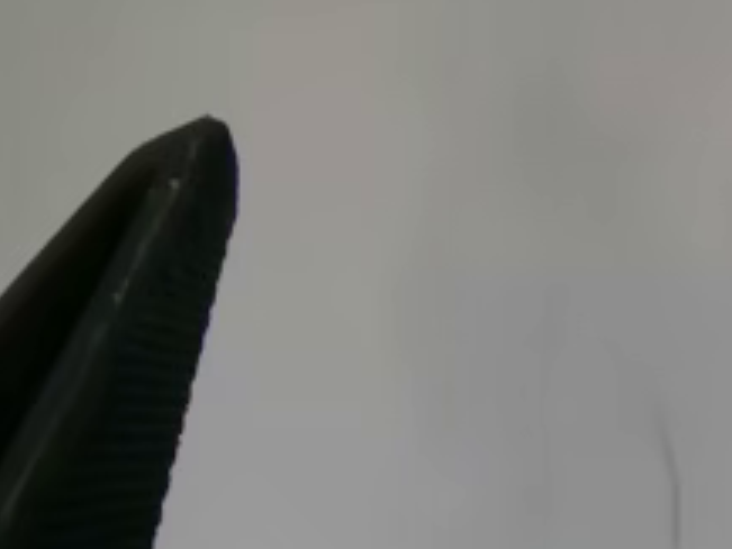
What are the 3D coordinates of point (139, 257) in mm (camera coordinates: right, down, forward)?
(-19, -2, 100)

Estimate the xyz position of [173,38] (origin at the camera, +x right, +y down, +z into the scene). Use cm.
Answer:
(-8.1, -10.3, 48.9)

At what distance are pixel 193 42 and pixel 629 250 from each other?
209mm

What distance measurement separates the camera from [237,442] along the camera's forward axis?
0.42m

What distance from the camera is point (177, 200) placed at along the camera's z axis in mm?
108

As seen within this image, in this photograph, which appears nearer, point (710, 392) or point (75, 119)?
point (710, 392)

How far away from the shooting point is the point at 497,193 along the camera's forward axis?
45.5 centimetres

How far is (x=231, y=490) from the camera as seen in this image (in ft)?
1.38

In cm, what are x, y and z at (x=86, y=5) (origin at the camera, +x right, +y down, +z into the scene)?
(-12.0, -11.9, 49.8)

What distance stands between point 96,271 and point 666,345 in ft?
1.17

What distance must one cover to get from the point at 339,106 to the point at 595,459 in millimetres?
184

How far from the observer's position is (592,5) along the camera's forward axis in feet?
1.59

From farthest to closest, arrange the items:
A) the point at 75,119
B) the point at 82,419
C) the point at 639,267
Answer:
1. the point at 75,119
2. the point at 639,267
3. the point at 82,419

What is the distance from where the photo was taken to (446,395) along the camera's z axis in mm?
427

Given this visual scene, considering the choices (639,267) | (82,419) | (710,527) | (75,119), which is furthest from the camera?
(75,119)

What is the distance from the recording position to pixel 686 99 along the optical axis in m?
0.47

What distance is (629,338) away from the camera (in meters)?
0.43

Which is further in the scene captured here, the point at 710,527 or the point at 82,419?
the point at 710,527

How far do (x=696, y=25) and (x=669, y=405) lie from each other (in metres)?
0.18

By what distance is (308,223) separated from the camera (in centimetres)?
45.5

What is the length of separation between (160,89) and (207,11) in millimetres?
43

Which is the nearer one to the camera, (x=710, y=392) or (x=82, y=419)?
(x=82, y=419)
